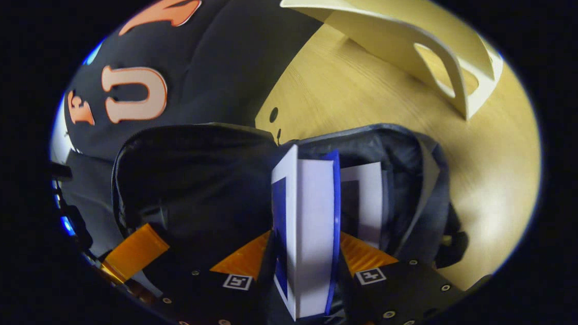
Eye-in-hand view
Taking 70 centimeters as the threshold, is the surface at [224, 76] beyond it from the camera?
no
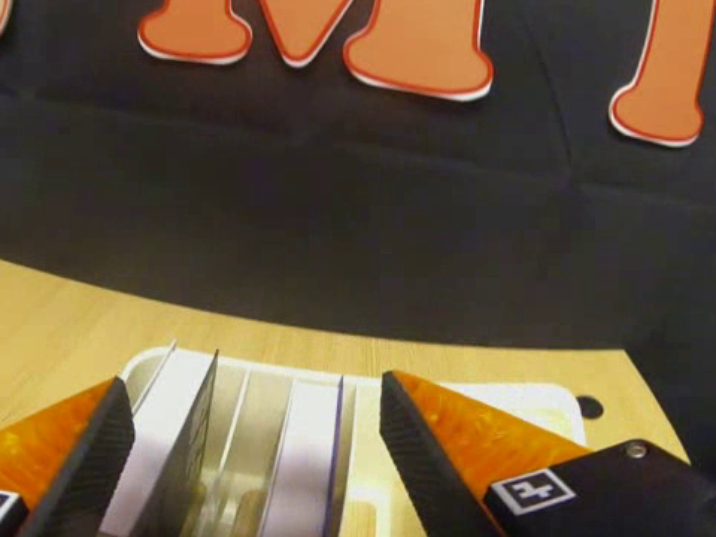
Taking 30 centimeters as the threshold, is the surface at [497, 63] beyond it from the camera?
yes
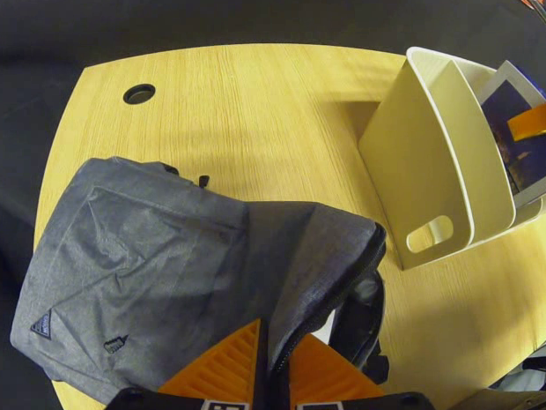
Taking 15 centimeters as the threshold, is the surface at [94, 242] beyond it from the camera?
yes
